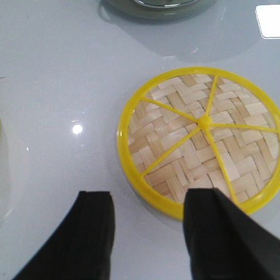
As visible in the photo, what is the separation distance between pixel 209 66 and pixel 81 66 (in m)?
0.203

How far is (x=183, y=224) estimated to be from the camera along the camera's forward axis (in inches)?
4.56

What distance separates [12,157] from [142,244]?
0.678ft

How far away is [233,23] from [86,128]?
30.8cm

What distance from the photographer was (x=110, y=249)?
99 mm

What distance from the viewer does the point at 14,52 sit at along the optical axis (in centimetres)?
47.8

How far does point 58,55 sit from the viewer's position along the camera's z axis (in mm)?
472

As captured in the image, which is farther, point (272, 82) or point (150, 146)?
point (272, 82)

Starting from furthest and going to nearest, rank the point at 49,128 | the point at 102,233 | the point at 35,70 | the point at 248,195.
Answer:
the point at 35,70, the point at 49,128, the point at 248,195, the point at 102,233

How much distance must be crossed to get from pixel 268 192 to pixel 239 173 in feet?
0.130

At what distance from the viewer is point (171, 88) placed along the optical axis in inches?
15.70

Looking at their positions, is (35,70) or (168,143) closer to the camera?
(168,143)

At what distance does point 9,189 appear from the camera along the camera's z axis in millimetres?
371

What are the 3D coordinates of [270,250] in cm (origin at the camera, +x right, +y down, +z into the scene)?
(3.2, 2.7, 7.2)

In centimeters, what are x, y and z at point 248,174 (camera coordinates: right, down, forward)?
(12.7, 4.1, 33.8)

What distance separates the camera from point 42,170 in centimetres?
38.1

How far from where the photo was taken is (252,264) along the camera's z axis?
0.069 m
